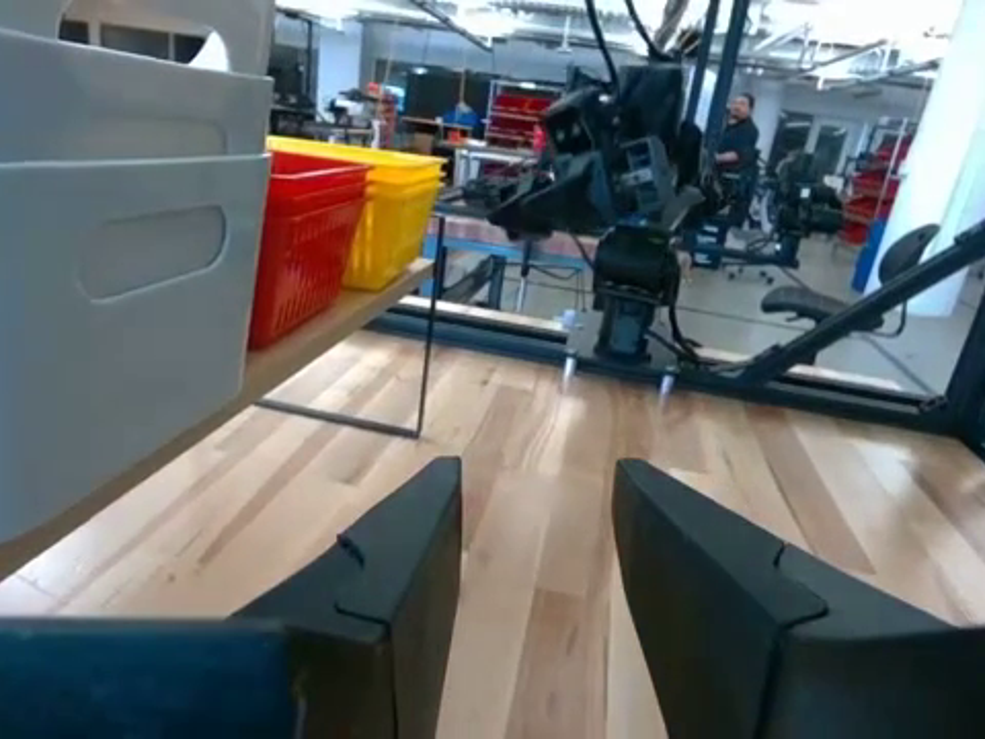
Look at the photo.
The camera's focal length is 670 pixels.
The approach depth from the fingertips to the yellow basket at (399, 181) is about 290 millimetres.
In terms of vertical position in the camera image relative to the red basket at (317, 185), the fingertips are further down.
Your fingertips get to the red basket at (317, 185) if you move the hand 81 millimetres left, 36 millimetres up and 182 millimetres forward.
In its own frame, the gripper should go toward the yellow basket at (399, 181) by 62 millimetres left and 30 millimetres up.
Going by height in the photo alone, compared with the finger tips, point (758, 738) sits lower.
